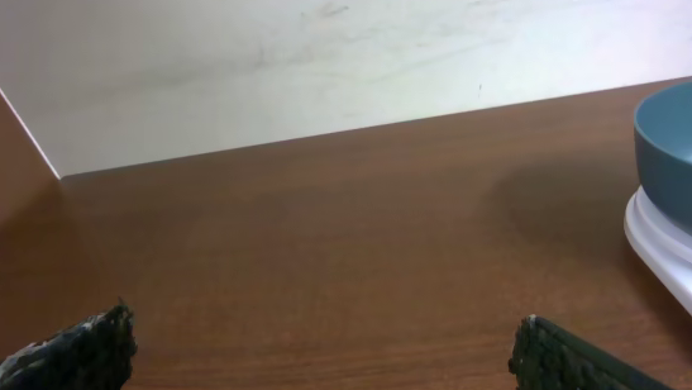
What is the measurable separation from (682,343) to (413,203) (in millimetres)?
237

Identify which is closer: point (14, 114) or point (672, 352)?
point (672, 352)

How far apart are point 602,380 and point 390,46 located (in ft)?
1.79

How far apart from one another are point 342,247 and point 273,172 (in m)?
0.20

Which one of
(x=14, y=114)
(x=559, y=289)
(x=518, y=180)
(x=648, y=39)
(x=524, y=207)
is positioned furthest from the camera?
(x=14, y=114)

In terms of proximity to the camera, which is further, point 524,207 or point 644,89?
point 644,89

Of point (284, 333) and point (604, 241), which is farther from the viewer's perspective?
point (604, 241)

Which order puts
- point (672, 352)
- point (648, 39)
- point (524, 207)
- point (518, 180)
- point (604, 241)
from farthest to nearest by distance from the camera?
point (648, 39) → point (518, 180) → point (524, 207) → point (604, 241) → point (672, 352)

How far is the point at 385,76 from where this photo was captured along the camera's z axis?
0.58 meters

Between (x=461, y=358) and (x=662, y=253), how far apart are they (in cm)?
15.6

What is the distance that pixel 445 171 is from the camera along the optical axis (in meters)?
0.47

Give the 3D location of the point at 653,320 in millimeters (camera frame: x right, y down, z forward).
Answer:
(198, 81, 271)

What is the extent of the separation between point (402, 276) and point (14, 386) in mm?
305

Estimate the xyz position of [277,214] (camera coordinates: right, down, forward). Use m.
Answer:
(-0.078, 0.022, 0.462)

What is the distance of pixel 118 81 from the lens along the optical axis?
604mm

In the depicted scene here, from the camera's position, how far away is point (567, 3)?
0.53m

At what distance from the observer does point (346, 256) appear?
1.249 feet

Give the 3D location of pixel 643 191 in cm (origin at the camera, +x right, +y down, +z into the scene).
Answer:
(21.5, -0.2, 30.3)

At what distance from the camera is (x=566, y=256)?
33.1 centimetres

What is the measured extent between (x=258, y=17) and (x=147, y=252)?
33.8 cm

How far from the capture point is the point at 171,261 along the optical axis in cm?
42.4

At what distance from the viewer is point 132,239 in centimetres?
47.6

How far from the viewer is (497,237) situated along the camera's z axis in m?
0.37
